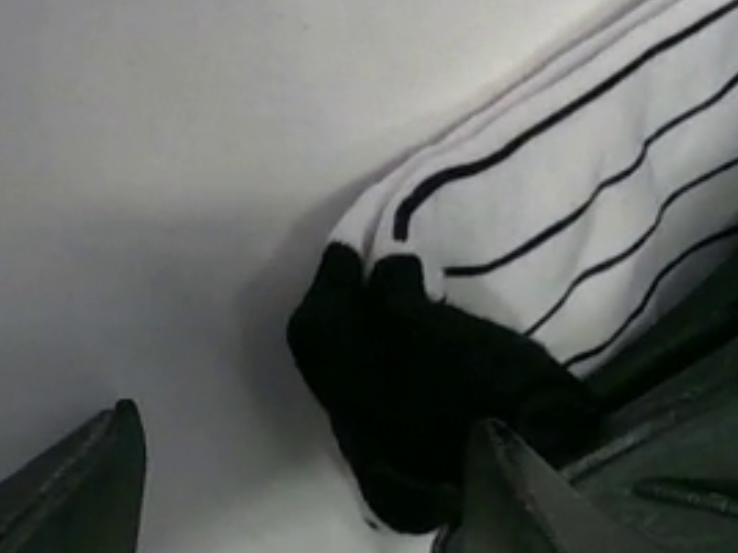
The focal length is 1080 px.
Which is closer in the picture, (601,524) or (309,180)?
(601,524)

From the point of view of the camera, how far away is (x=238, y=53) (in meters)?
0.145

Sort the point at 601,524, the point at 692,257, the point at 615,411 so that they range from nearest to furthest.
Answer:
the point at 601,524 → the point at 615,411 → the point at 692,257

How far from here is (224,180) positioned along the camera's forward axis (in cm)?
14.9

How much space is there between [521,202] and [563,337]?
27 millimetres

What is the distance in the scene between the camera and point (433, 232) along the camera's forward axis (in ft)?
0.561

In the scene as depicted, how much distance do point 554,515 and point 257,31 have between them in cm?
7.7

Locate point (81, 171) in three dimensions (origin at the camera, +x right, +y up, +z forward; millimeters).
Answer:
(-36, 13, 136)

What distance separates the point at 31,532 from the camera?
0.320 feet

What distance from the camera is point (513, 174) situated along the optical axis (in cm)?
17.8

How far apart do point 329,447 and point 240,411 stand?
0.067ft

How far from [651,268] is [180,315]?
0.094 m

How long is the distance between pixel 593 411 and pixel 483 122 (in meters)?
0.050

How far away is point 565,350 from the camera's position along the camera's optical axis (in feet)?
0.630

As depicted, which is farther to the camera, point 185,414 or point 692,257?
point 692,257

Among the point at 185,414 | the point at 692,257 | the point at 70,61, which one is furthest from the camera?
the point at 692,257

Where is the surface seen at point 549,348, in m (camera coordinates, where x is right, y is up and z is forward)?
(0.031, -0.013, 0.189)

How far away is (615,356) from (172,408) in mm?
82

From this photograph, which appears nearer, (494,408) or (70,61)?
(70,61)

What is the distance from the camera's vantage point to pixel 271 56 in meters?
0.148

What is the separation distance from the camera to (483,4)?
0.552 ft

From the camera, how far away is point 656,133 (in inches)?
7.74

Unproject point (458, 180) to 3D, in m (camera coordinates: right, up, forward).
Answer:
(0.014, 0.015, 0.173)
